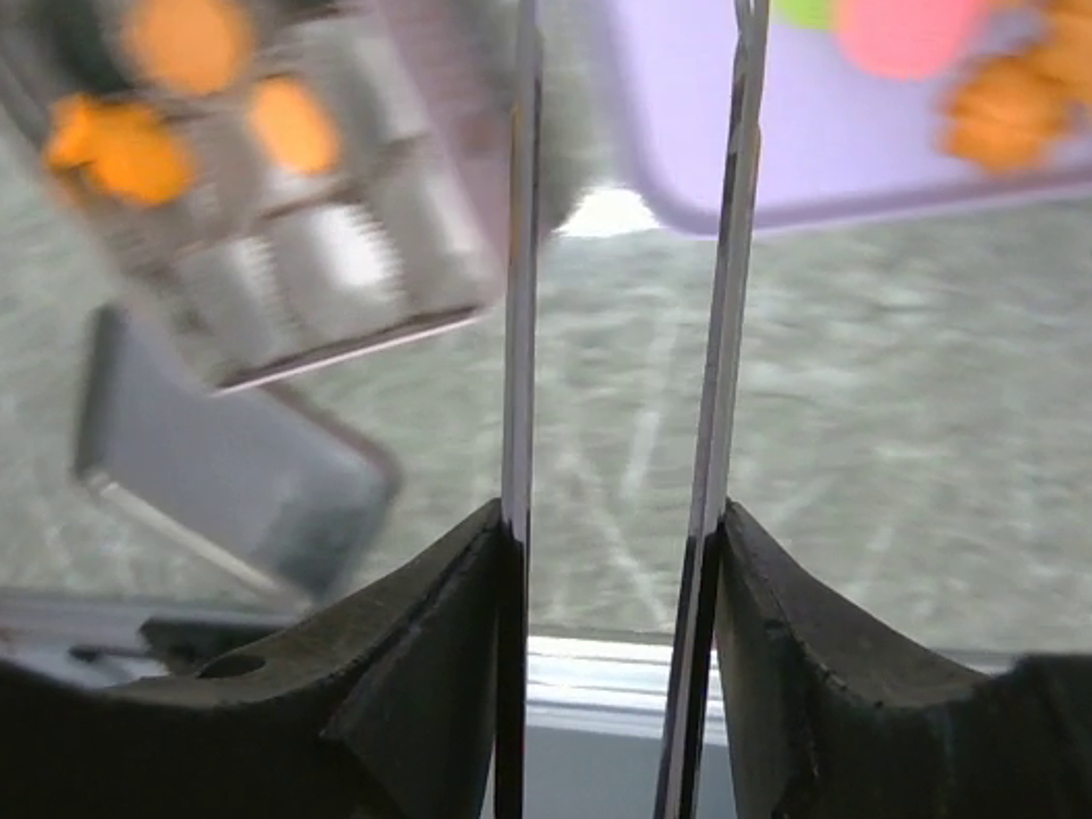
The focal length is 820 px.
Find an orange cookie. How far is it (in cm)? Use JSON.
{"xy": [1010, 113], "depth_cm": 26.6}
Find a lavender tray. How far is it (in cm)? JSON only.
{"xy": [848, 133], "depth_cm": 29.5}
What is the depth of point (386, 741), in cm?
7.7
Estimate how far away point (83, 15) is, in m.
0.329
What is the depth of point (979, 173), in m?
0.288
